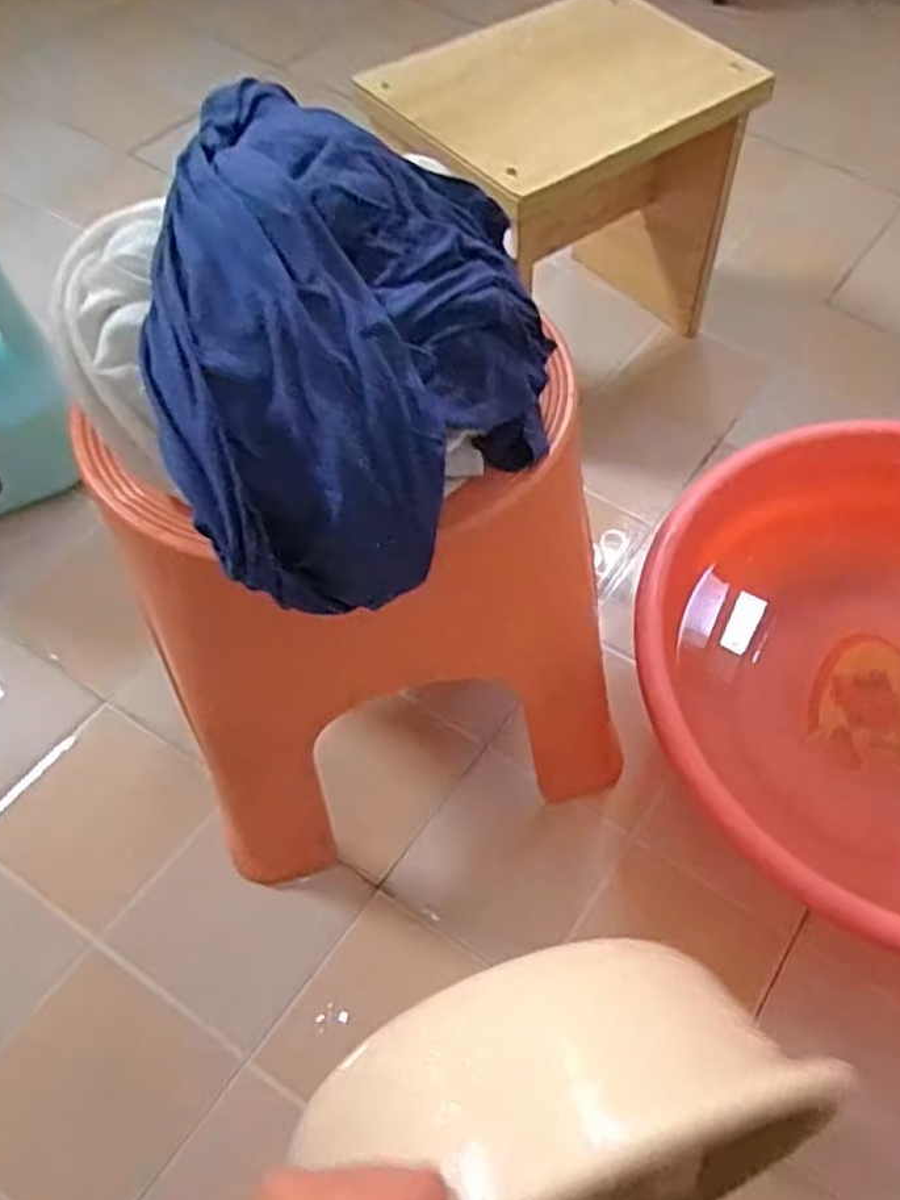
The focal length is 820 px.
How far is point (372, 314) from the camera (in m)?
0.318
